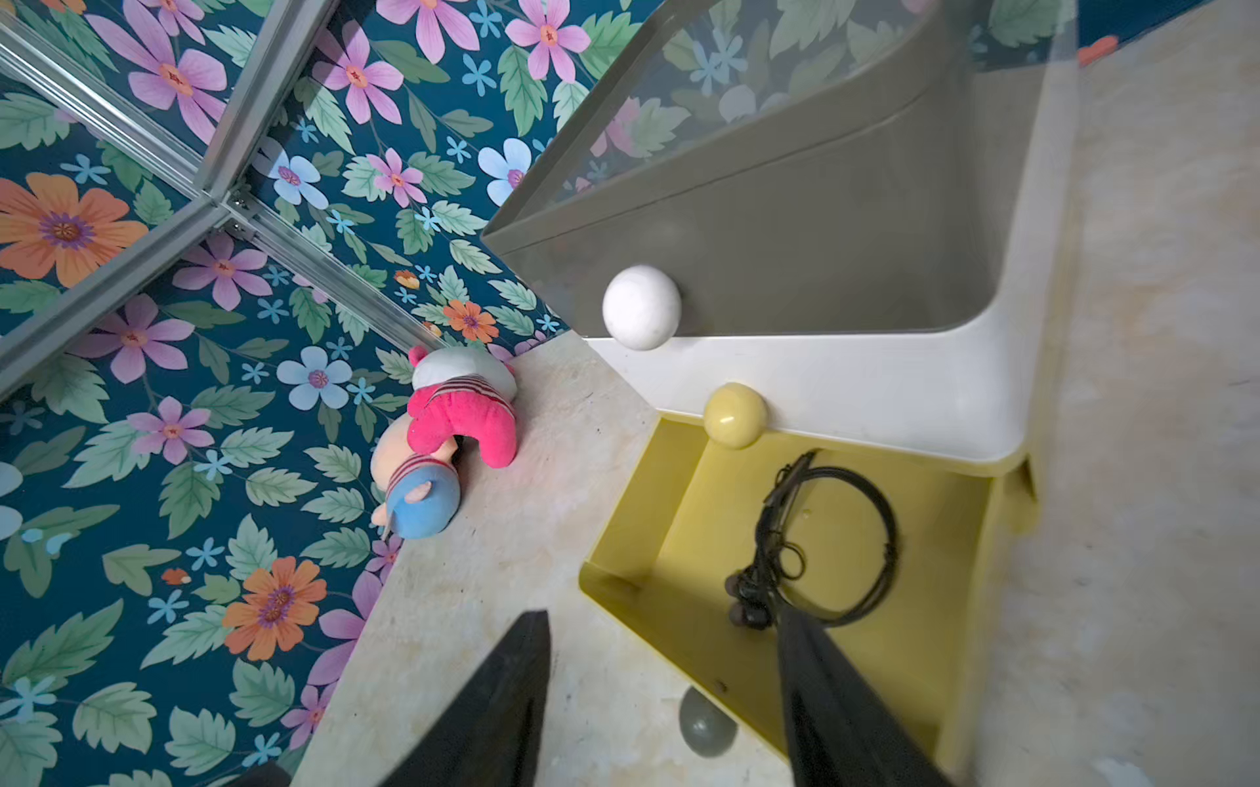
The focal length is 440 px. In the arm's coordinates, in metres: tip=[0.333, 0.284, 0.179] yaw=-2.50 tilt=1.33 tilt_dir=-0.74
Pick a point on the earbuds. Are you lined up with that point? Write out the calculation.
Earbuds: pixel (746, 609)
Going straight down, the gripper lands at: (890, 756)
Gap right in the picture ≈ -0.049 m
Gap up in the picture ≈ 0.063 m
Picture right, in the arm's axes = (cos(yaw), sin(yaw)) = (cos(-2.50), sin(-2.50)) = (-0.801, -0.598)
Picture up, in the arm's axes = (-sin(yaw), cos(yaw)) = (0.598, -0.801)
Move = gap right * picture right + gap up * picture up = -0.049 * (-0.801, -0.598) + 0.063 * (0.598, -0.801) = (0.077, -0.021) m
Target = tip + move = (0.333, 0.284) + (0.077, -0.021) = (0.410, 0.263) m
Length of the move = sqrt(0.077^2 + (-0.021)^2) = 0.080 m
Lined up (within 0.02 m)? 0.080 >= 0.02, so no
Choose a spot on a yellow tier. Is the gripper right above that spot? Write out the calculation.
Yellow tier: pixel (655, 518)
Going straight down, the gripper lands at: (890, 756)
Gap right in the picture ≈ -0.102 m
Gap up in the picture ≈ 0.127 m
Picture right, in the arm's axes = (cos(yaw), sin(yaw)) = (cos(-2.50), sin(-2.50)) = (-0.801, -0.598)
Picture up, in the arm's axes = (-sin(yaw), cos(yaw)) = (0.598, -0.801)
Move = gap right * picture right + gap up * picture up = -0.102 * (-0.801, -0.598) + 0.127 * (0.598, -0.801) = (0.158, -0.041) m
Target = tip + move = (0.333, 0.284) + (0.158, -0.041) = (0.491, 0.243) m
Length of the move = sqrt(0.158^2 + (-0.041)^2) = 0.163 m
Lined up (within 0.02 m)? 0.163 >= 0.02, so no
